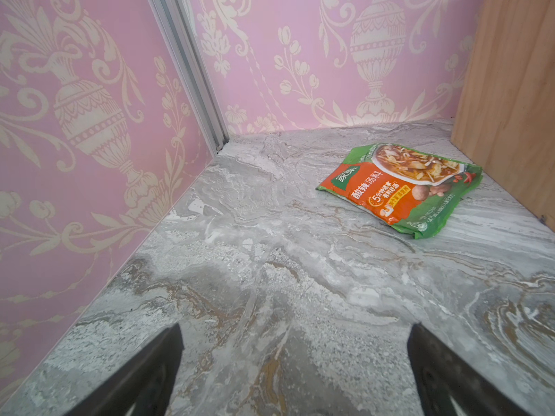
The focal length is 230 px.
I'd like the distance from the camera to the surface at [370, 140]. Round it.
The distance from the camera to the surface at [370, 140] is 35 centimetres.
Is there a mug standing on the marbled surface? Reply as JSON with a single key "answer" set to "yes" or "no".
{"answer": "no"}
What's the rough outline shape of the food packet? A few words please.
flat and roughly rectangular
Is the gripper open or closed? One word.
Open
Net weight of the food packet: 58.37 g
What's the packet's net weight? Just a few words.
58.37 g
